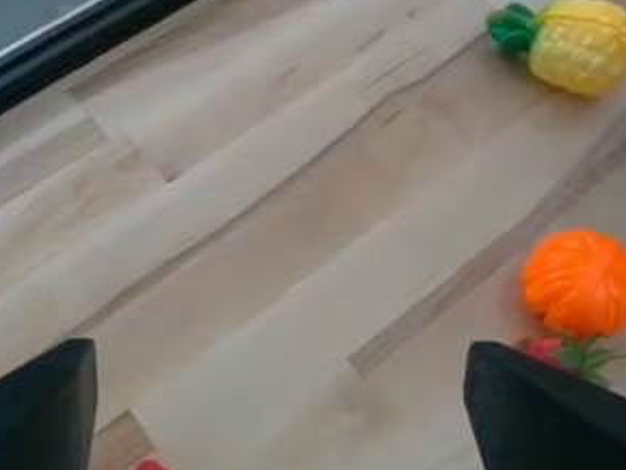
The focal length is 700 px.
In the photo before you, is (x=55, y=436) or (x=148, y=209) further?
(x=148, y=209)

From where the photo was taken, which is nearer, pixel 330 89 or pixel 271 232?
pixel 271 232

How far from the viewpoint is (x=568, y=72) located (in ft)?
1.313

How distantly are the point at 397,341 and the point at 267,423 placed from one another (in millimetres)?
75

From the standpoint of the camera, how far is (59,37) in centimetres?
39.4

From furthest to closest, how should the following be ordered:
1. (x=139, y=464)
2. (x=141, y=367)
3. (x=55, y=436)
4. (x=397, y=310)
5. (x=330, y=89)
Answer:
(x=330, y=89) → (x=397, y=310) → (x=141, y=367) → (x=139, y=464) → (x=55, y=436)

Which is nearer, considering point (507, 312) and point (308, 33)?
point (507, 312)

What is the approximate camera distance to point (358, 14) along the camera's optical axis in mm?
439

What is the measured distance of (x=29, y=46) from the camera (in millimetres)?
392

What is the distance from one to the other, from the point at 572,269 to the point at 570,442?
267 millimetres

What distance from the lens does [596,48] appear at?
0.389 m

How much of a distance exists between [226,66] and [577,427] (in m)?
0.362

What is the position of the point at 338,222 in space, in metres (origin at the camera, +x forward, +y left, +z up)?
(0.374, -0.012, 0.007)

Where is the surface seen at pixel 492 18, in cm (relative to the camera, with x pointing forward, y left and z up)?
(42.3, -10.2, 12.5)

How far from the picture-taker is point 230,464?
0.314m

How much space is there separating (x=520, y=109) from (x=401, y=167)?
8.1 cm

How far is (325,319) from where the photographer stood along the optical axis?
0.349 metres

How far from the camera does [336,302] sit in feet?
1.160

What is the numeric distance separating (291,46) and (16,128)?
16.9 cm

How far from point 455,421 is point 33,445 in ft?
0.927

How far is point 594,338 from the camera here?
0.336 metres

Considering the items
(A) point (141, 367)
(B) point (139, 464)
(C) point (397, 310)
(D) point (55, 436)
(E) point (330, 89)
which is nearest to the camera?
(D) point (55, 436)

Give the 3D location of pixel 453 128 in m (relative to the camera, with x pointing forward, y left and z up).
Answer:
(0.407, -0.077, 0.059)
